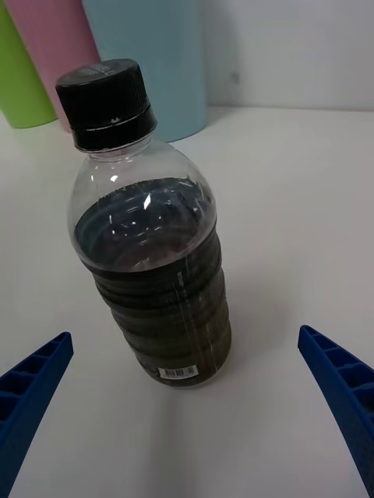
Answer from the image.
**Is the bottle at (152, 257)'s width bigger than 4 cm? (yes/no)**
yes

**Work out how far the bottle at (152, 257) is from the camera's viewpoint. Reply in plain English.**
About 12.2 cm.

